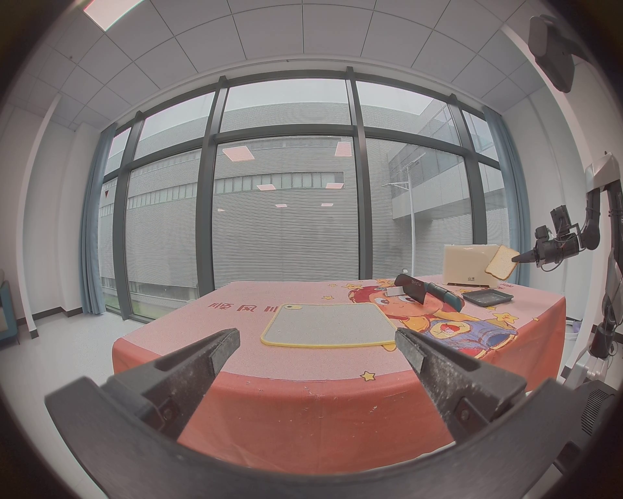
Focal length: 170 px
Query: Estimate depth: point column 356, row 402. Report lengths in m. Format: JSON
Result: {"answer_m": 0.16}
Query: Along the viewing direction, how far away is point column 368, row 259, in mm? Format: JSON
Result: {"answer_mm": 1380}
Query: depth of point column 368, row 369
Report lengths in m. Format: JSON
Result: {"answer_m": 0.20}
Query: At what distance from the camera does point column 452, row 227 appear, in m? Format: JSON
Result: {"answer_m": 1.46}
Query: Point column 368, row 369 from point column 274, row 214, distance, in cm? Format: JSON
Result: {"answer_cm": 144}
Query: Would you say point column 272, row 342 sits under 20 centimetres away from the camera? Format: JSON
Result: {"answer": false}
